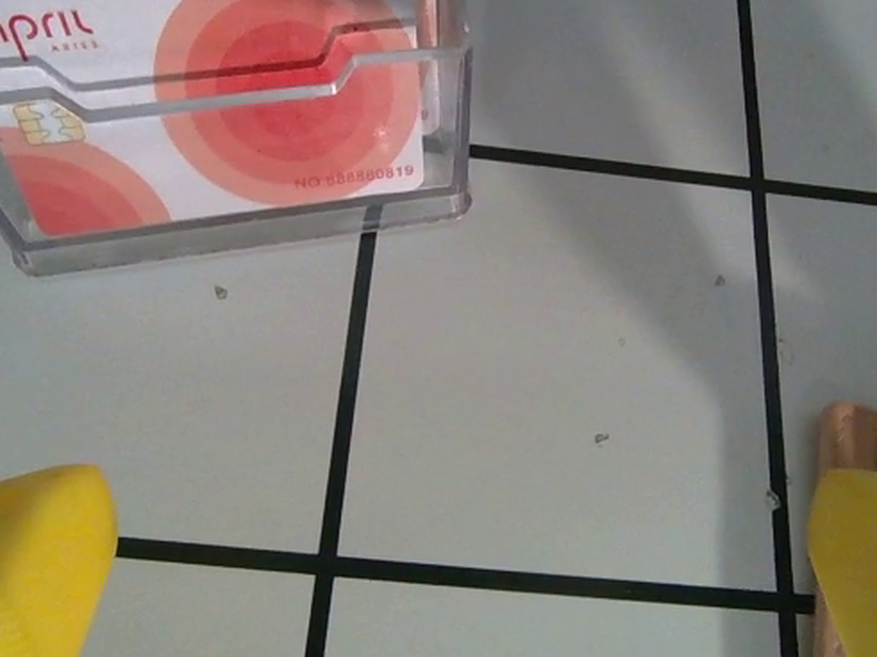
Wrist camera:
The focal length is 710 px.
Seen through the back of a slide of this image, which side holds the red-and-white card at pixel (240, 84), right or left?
Right.
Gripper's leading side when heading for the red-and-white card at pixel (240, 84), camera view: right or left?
Left.
